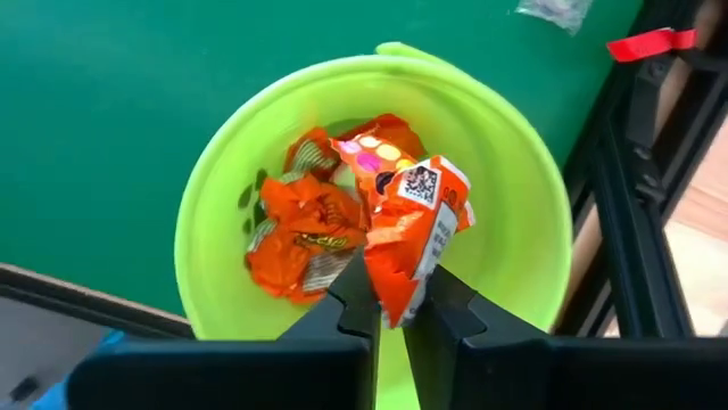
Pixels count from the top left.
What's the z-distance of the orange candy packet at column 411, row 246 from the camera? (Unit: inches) 3.0 inches
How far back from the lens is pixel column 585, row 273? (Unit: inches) 10.7 inches
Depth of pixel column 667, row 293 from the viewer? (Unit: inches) 6.6 inches
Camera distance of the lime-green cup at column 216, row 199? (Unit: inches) 5.8 inches
